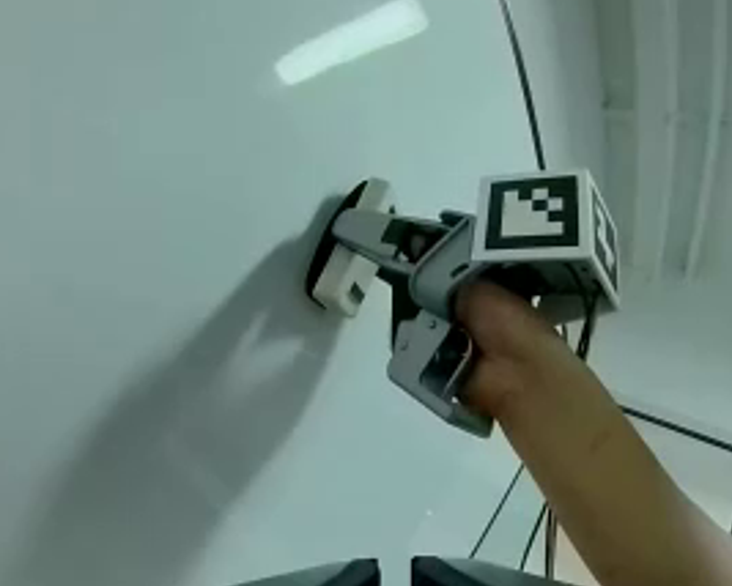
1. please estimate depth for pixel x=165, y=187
252 millimeters
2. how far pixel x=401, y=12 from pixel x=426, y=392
357 millimeters
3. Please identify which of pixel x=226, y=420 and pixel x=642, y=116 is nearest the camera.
pixel x=226, y=420
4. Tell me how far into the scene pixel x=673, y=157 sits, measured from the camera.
1831 millimeters
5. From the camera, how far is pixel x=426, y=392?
246 millimeters
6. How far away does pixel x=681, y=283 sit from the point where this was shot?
2273 millimeters
